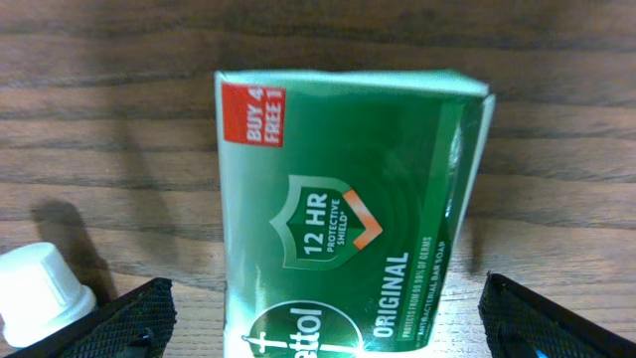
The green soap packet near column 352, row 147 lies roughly 5.2 centimeters from the fingertips.
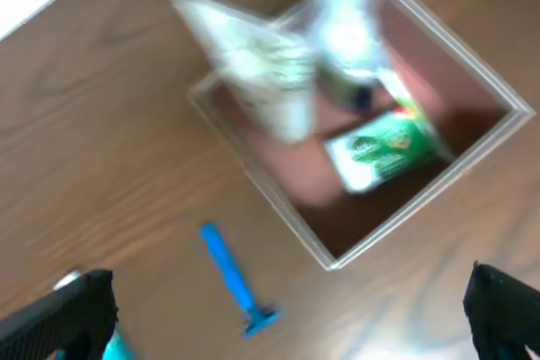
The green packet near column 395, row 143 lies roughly 27.5 centimeters from the fingertips.
